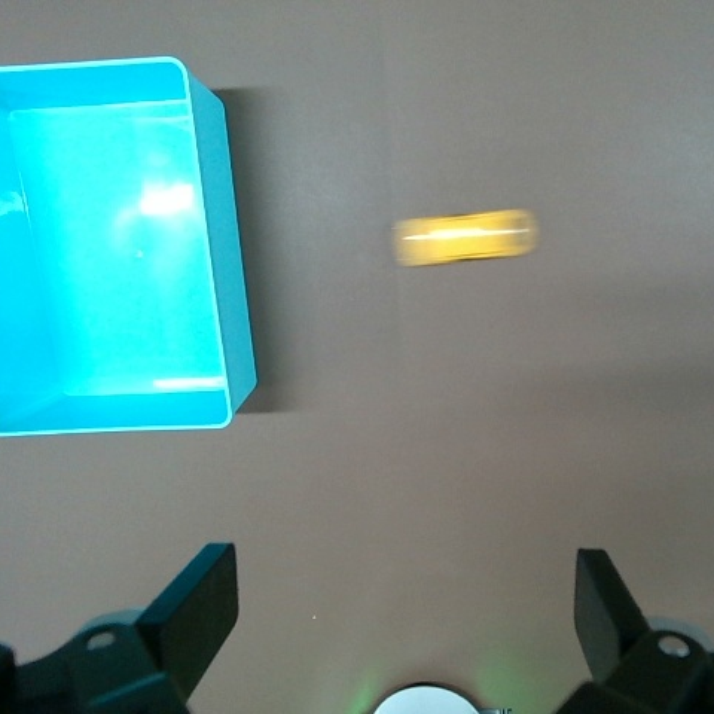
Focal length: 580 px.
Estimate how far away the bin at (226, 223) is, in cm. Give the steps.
Actual span ≈ 32.4 cm
Opposite edges: (94, 61), (114, 431)
Apparent span = √((114 − 94)² + (431 − 61)²) = 371 px
Distance = focal length × actual span / apparent span = 580 × 32.4 / 371 = 50.7 cm
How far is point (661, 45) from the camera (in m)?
0.546
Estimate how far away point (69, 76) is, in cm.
48.8
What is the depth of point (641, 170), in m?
0.572
